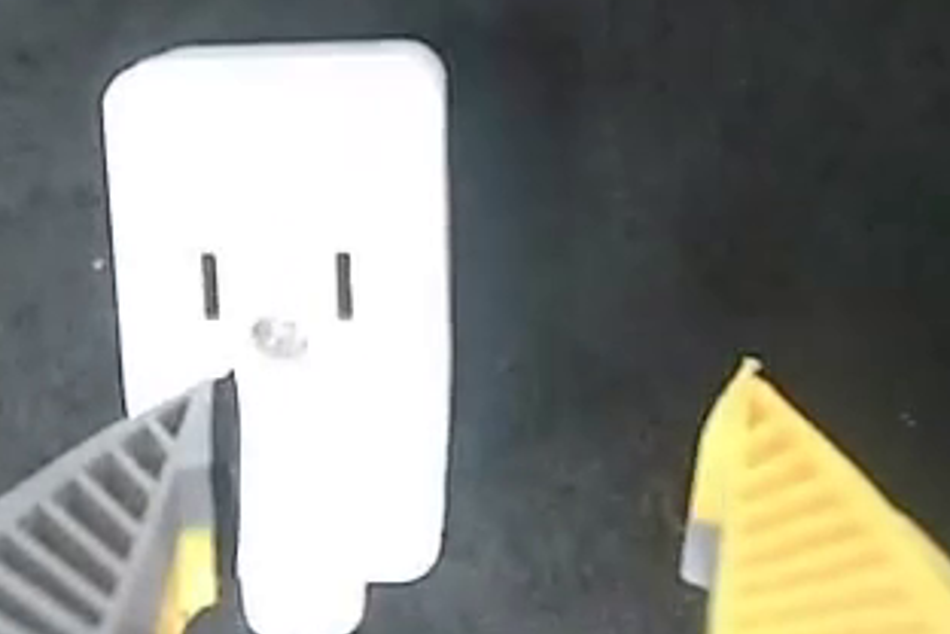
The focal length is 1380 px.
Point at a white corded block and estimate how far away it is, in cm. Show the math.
Position in the image: (275, 166)
Edge pixels: (123, 345), (449, 339)
Size in pixels = sqrt((449 - 123)**2 + (345 - 339)**2) = 326 px
Physical size ~ 2.9 cm
Distance from the camera = focal length * physical size / size in pixels = 1380 * 2.9 / 326 = 12.3 cm
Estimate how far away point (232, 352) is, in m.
0.12
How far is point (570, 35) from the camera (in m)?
0.14
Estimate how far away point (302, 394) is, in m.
0.12
